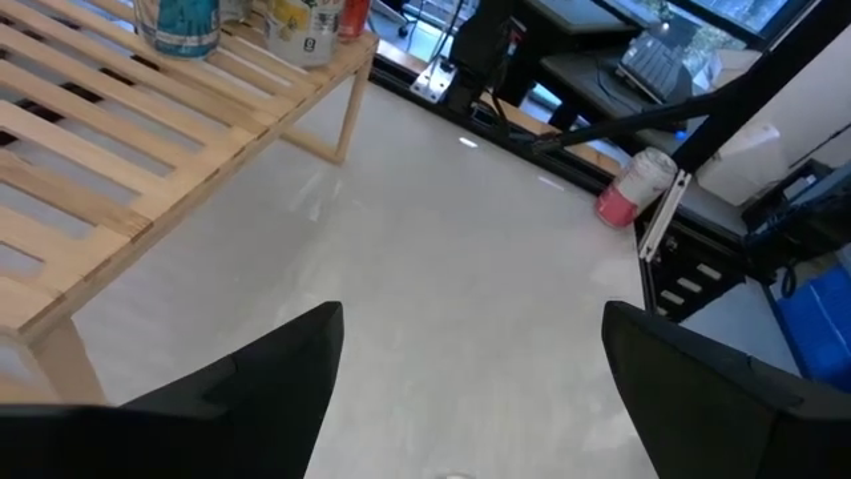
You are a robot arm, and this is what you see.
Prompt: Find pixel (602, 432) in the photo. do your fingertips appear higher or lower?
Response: higher

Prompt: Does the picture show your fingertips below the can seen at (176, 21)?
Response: yes

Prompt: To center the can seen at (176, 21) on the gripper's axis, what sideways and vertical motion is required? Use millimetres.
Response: 175 left, 96 up

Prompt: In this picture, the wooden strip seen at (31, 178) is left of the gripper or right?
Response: left

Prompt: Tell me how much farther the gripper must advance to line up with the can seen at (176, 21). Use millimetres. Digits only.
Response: 210

